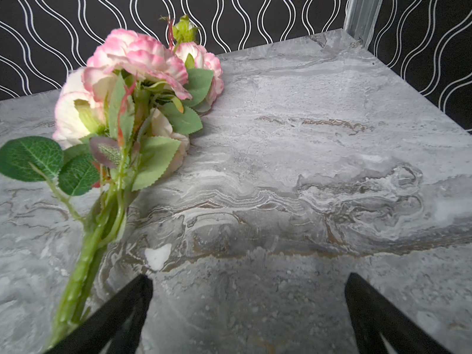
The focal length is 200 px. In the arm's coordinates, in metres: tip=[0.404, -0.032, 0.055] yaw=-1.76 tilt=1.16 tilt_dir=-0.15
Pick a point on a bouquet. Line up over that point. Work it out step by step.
Bouquet: at (132, 101)
Going straight down, the gripper lands at: (255, 302)
Gap right in the image ≈ -0.082 m
Gap up in the image ≈ 0.106 m
Image right, in the arm's axes = (cos(yaw), sin(yaw)) = (cos(-1.76), sin(-1.76)) = (-0.188, -0.982)
Image up, in the arm's axes = (-sin(yaw), cos(yaw)) = (0.982, -0.188)
Move = gap right × image right + gap up × image up = -0.082 × (-0.188, -0.982) + 0.106 × (0.982, -0.188) = (0.120, 0.061) m
Target = tip + move = (0.404, -0.032) + (0.120, 0.061) = (0.524, 0.029) m
Distance to move = √(0.120² + 0.061²) = 0.135 m
Lined up before moving (within 0.02 m)? 0.135 ≥ 0.02, so no
